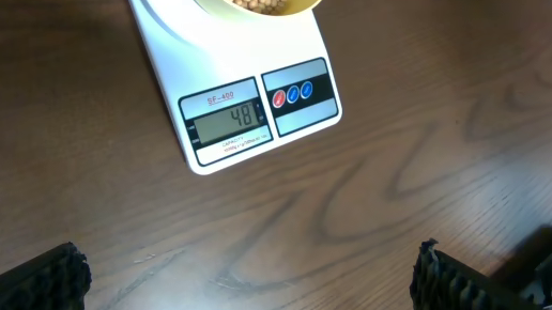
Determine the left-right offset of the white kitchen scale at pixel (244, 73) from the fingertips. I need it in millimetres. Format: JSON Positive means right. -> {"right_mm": -7}
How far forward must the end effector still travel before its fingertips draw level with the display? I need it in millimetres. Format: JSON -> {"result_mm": 189}
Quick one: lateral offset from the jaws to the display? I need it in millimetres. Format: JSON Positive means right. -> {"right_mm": -15}
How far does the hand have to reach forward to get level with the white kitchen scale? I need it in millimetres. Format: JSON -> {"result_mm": 209}
